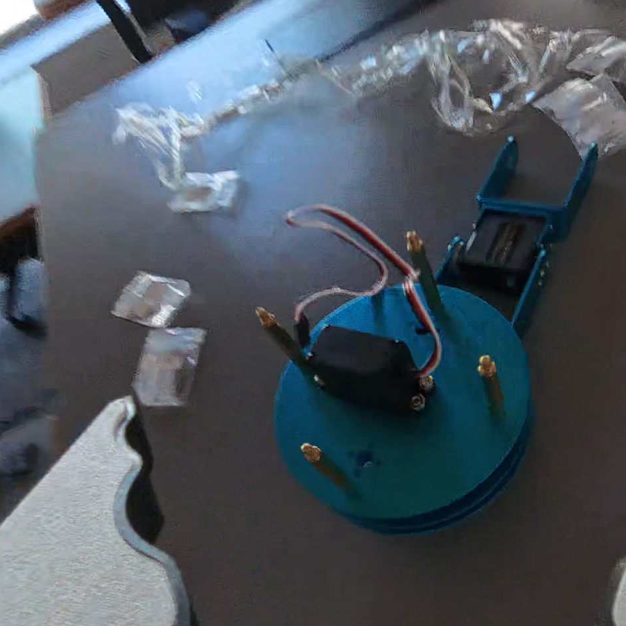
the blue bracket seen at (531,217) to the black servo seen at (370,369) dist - 6.6 in.
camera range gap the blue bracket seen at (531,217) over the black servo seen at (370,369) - 4.0 in.
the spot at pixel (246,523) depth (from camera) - 11.4 in.
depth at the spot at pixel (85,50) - 105.7 in.
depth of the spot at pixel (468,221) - 14.4 in.
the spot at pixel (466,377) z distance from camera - 9.0 in.
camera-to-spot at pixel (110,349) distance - 16.8 in.
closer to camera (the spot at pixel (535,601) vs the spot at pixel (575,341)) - The spot at pixel (535,601).
